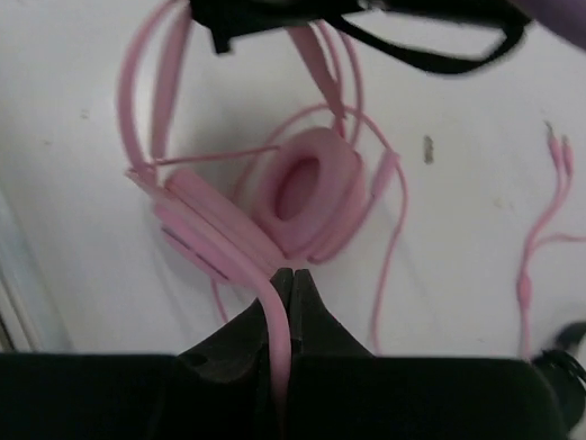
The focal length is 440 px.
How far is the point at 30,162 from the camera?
382mm

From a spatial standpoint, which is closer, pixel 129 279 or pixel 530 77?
pixel 129 279

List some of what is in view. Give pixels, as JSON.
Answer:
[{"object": "headphones", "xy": [304, 192]}]

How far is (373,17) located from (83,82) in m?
0.304

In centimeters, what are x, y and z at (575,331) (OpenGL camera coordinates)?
(28.7, -11.3, -43.3)

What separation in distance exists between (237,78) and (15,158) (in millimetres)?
208

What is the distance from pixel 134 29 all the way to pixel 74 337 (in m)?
0.282

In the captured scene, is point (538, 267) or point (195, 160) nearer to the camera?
point (195, 160)

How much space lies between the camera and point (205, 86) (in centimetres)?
42.6

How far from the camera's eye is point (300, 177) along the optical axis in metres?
0.326

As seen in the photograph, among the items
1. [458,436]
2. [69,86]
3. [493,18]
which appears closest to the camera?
[458,436]

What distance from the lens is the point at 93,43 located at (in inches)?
16.13

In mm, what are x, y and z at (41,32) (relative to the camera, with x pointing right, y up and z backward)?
(-226, 169, -401)

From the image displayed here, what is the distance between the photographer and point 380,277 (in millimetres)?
433

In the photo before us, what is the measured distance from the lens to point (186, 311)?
0.389 metres

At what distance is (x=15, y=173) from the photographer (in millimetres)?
378

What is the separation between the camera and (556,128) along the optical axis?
510mm

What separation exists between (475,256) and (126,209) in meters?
0.348
